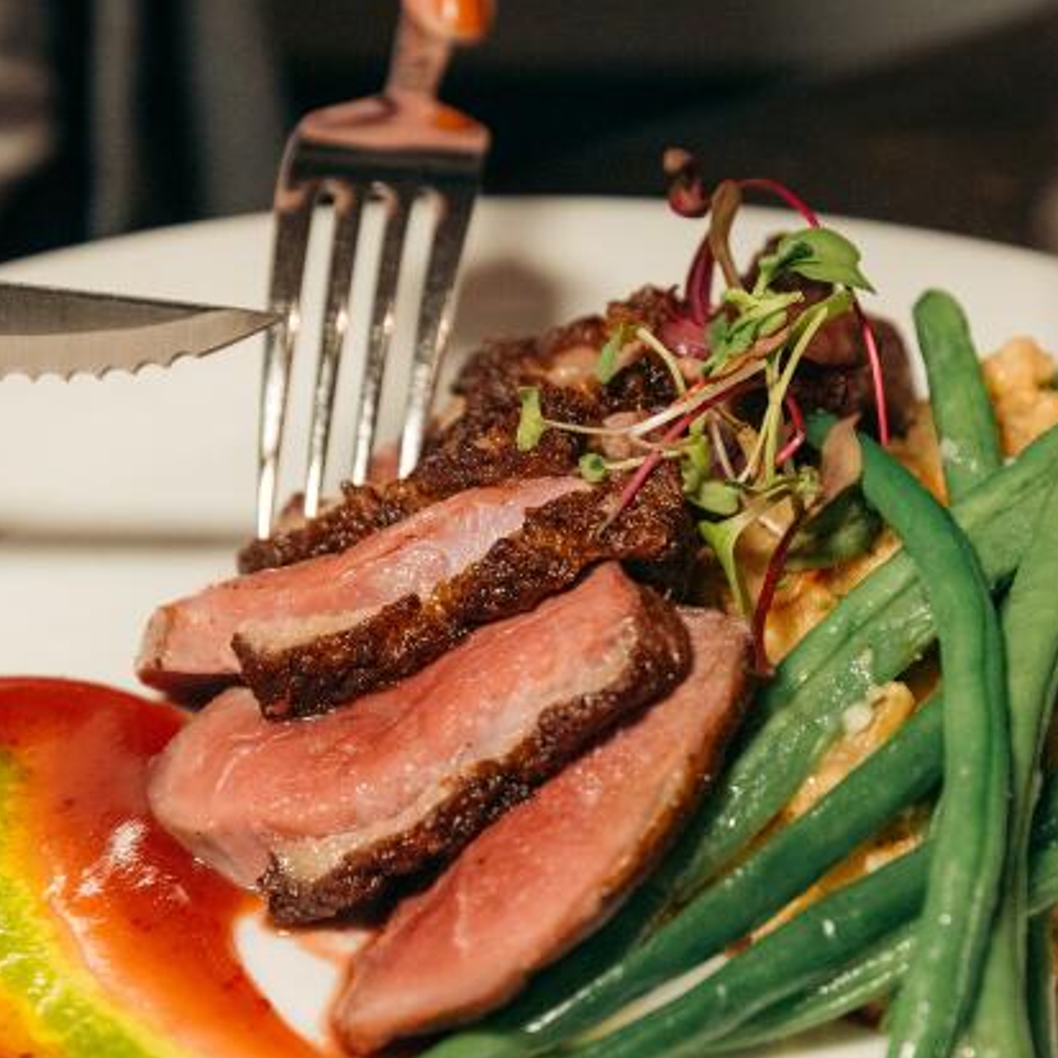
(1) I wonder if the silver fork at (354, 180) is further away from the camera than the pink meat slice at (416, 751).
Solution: yes
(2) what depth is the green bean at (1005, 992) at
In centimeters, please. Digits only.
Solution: 30.5
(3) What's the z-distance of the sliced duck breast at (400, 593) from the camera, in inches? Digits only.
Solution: 14.0
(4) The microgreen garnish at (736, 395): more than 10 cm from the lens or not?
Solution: yes
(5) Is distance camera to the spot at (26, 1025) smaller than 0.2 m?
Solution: no
